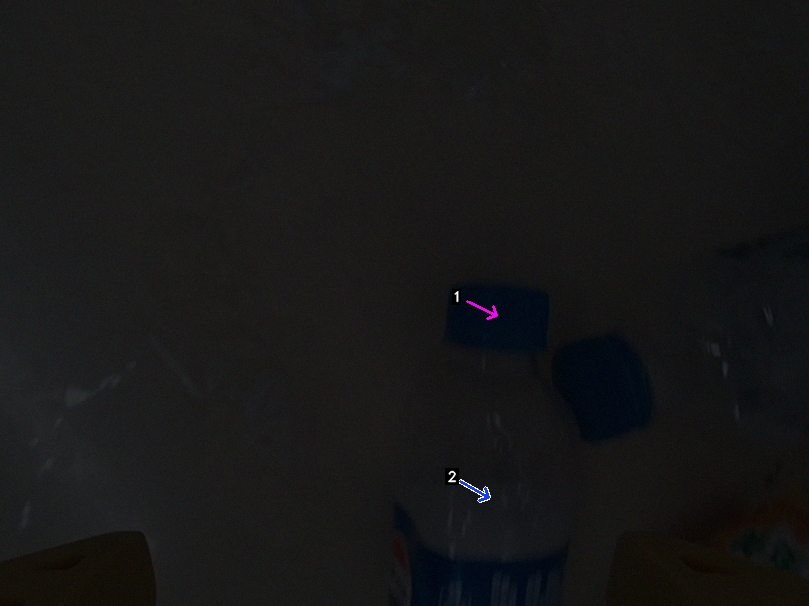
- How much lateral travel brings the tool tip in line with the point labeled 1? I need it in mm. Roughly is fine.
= right by 32
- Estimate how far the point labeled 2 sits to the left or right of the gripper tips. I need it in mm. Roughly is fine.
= right by 29
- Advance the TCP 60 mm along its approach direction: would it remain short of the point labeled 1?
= yep
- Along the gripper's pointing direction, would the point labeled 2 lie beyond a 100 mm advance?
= nope
